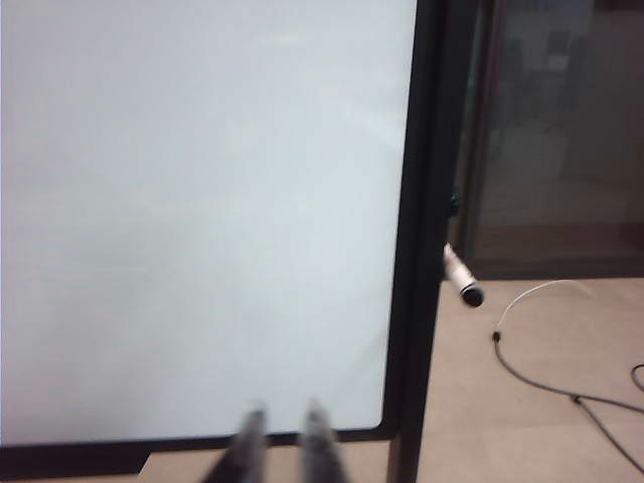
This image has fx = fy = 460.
From the camera, how far is point 437,351?
The camera depth at point 437,351 is 170 cm.
Need the farther of point 290,433 and point 114,289 from the camera.
For point 290,433 versus point 114,289, the deeper object is point 290,433.
Point 628,215 is how far from the camera?
The distance between the camera and point 628,215 comes out to 215 cm.
From this vantage point, how far off is point 266,155?
The picture puts point 266,155 at a depth of 34 cm.
Out of point 118,279 and point 546,170, which is closer in?
Between point 118,279 and point 546,170, the one more in the foreground is point 118,279.
